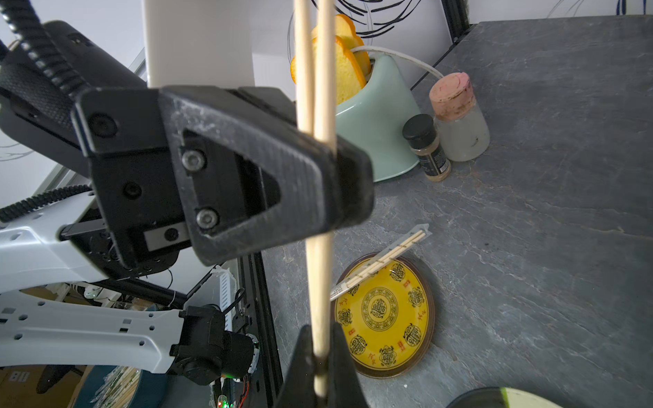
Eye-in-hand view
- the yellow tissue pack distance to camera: not in view
- camera-to-yellow plate distance: 28.9 cm
- the surface at 559,309 depth estimate: 23.0 cm
